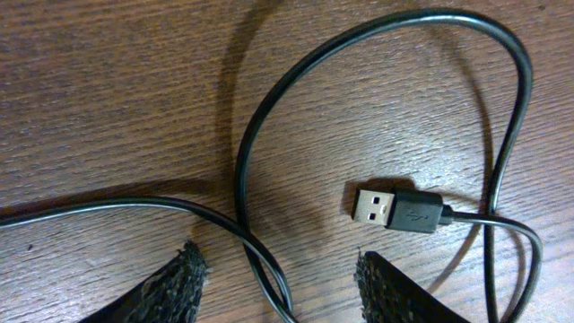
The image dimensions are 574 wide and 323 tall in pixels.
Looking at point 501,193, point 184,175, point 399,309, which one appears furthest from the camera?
point 501,193

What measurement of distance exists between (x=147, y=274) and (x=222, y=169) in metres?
0.045

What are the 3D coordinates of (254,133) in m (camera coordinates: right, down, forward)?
(-0.010, -0.009, 0.087)

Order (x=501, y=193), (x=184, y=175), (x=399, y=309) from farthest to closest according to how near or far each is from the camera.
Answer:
(x=501, y=193), (x=184, y=175), (x=399, y=309)

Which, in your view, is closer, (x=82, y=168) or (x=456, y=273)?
(x=82, y=168)

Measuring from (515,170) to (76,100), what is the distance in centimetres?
15.9

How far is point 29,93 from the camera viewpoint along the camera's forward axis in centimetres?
7.5

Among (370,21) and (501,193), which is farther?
(501,193)

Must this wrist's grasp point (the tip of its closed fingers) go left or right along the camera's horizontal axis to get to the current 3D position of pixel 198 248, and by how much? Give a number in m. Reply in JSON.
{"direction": "left", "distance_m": 0.029}

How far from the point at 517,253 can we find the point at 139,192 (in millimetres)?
164

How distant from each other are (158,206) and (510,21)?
133 mm

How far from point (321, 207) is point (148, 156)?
0.059m

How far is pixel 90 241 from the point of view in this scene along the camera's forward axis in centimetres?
8.9

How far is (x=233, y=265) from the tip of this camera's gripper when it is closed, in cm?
2.0

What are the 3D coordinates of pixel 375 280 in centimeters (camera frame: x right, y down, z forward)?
(2.6, 3.5, 8.5)

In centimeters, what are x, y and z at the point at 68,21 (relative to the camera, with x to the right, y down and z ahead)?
(-5.5, -3.5, 7.2)

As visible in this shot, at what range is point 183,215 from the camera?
0.094 m

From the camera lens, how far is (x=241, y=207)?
0.094 meters

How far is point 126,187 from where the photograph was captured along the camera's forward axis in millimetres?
87

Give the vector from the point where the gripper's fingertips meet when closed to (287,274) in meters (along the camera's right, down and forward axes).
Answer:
(0.001, 0.008, 0.014)

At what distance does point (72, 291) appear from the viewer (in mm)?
92

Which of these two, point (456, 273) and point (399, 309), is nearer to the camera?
point (399, 309)

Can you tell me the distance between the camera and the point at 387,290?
76mm

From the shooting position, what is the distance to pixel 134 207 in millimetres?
89

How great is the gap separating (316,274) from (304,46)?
0.271ft

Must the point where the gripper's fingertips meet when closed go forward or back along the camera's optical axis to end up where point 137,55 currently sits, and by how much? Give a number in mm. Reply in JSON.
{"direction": "back", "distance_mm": 17}

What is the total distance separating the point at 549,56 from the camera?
0.108 metres
